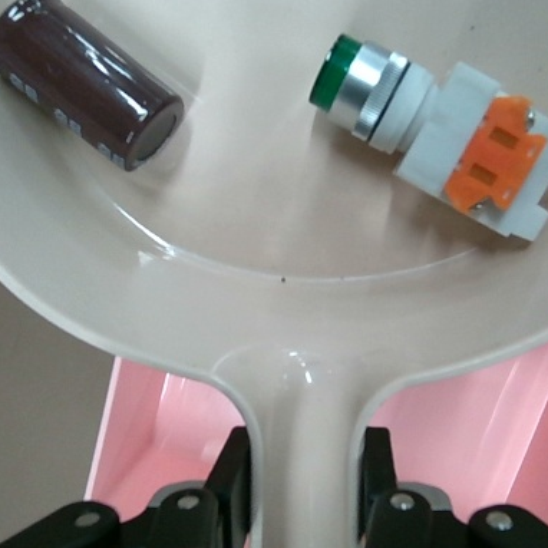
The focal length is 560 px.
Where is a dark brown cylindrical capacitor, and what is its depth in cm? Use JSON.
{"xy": [85, 82], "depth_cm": 15.8}
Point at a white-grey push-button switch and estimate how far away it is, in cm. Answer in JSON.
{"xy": [446, 137], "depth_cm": 17.1}
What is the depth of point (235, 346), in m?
0.156
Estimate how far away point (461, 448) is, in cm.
45.5
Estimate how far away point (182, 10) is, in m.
0.166
